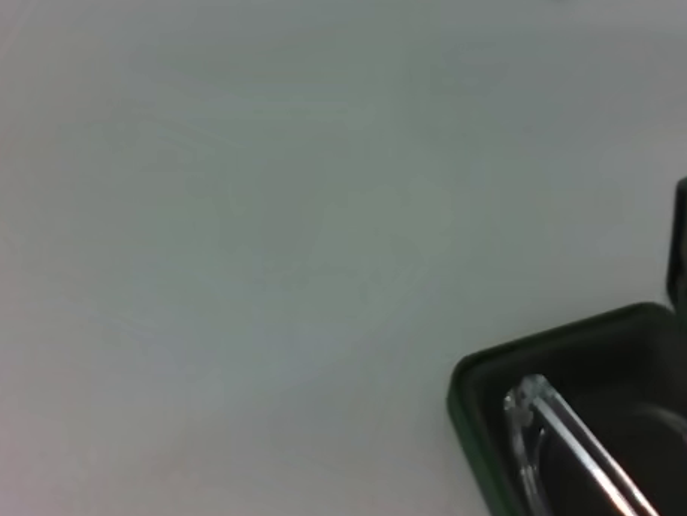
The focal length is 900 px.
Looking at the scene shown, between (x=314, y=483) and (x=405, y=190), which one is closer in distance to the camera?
(x=314, y=483)

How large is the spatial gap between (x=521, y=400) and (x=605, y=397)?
0.067ft

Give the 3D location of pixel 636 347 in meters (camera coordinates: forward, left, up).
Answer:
(0.231, -0.075, -0.023)

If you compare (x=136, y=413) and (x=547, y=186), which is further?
(x=547, y=186)

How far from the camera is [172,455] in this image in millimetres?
234

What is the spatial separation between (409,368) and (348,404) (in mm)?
20

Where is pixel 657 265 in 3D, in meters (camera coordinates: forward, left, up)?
(0.270, -0.094, -0.002)

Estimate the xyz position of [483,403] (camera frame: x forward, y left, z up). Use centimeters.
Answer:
(22.8, -3.5, -3.6)

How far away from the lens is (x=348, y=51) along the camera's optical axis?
31.7cm

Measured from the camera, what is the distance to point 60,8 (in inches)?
12.81

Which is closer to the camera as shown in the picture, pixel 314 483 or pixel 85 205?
pixel 314 483

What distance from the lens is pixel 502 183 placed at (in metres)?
0.286

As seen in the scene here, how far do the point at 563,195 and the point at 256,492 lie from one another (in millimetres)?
133

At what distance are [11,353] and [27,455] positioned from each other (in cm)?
3.1

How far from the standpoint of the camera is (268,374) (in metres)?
0.247

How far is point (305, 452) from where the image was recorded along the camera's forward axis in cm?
23.4

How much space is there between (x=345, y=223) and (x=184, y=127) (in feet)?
0.212

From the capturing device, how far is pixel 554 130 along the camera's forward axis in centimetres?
29.9

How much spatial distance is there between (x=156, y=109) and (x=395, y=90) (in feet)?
0.264

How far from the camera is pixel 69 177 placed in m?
0.283

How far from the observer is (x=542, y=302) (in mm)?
261
